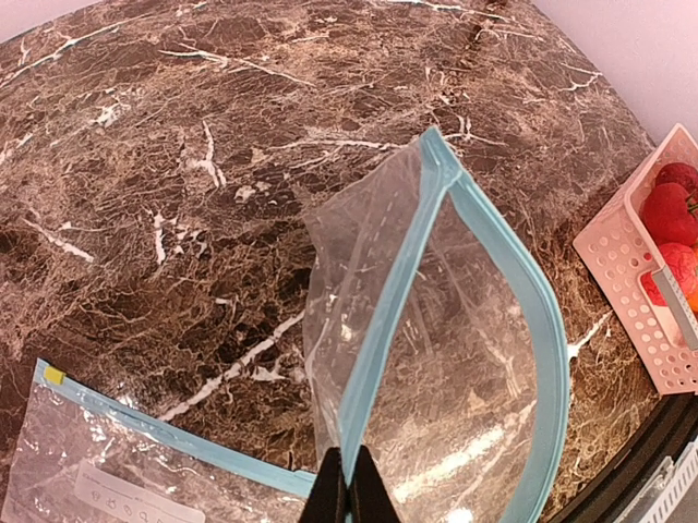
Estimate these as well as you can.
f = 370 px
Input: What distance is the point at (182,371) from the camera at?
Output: Maybe 21.4 centimeters.
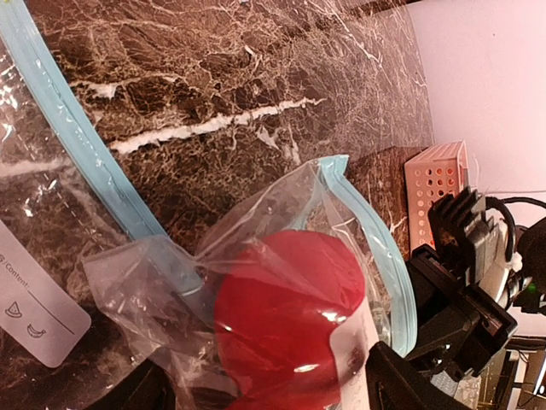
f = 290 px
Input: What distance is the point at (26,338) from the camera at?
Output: Maybe 7.3 centimeters.
